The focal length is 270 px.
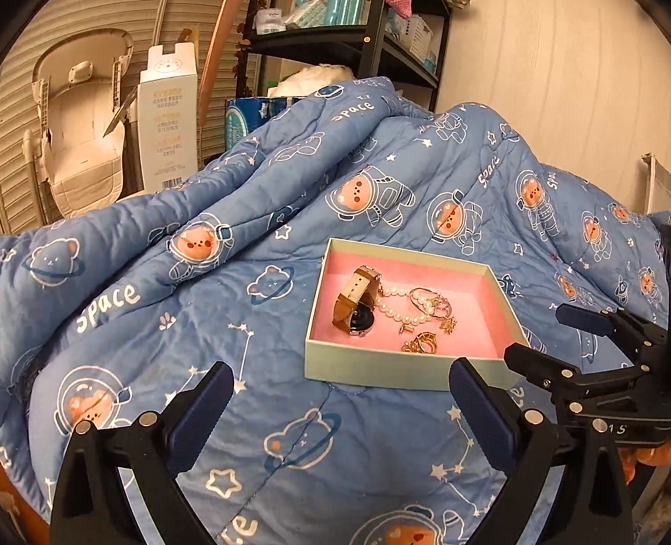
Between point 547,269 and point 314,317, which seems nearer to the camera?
point 314,317

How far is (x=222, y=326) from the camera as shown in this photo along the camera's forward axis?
0.228m

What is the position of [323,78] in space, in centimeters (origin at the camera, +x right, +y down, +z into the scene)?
(-3.4, -51.8, 58.8)

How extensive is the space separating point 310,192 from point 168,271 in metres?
0.204

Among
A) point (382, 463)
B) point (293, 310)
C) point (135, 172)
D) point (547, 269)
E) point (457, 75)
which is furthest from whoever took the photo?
point (457, 75)

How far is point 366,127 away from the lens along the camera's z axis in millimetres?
363

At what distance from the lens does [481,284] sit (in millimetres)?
307

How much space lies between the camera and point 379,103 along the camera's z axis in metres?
0.382

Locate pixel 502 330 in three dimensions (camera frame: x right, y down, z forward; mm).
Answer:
(177, 60, 245)

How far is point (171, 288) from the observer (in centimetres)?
23.6

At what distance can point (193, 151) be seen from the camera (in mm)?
436

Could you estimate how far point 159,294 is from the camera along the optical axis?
0.221 meters

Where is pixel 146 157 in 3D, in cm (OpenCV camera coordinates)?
(-34.7, -21.5, 37.7)

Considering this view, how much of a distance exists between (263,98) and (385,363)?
495 mm

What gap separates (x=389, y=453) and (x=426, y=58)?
1.344 metres

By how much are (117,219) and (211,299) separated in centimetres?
12.9

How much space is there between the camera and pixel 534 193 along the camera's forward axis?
0.371 metres

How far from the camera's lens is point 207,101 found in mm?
541

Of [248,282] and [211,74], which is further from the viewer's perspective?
[211,74]

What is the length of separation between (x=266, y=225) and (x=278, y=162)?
0.262ft

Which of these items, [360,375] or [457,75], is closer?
[360,375]

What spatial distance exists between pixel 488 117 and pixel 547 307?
33.2cm

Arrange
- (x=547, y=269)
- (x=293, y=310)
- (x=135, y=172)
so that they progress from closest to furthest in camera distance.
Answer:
1. (x=293, y=310)
2. (x=547, y=269)
3. (x=135, y=172)
